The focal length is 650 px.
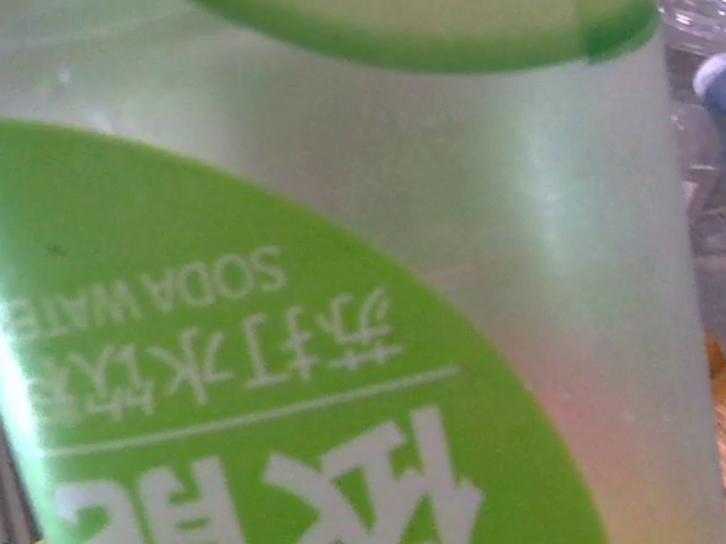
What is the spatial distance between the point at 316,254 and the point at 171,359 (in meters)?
0.01

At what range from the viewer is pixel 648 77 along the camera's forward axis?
5.8 centimetres

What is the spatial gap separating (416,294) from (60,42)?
0.03 m

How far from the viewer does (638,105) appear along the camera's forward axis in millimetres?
57

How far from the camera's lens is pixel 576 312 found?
0.06 m

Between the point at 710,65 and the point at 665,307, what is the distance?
1.284 feet

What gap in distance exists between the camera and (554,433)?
0.06 meters

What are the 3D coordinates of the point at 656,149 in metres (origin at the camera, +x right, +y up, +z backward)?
(0.028, 0.012, -0.059)

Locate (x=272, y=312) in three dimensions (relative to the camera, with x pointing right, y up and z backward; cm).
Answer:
(-0.7, -0.3, -5.5)

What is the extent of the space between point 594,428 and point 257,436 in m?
0.03

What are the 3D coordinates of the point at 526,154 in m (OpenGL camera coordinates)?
(0.014, 0.010, -0.055)

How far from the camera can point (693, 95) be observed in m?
0.42

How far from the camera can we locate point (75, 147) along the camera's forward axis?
2.13 inches

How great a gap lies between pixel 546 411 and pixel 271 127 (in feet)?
0.11

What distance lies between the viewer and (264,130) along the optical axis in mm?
53

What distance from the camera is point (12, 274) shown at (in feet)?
0.18

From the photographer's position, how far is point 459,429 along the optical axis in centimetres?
5.6
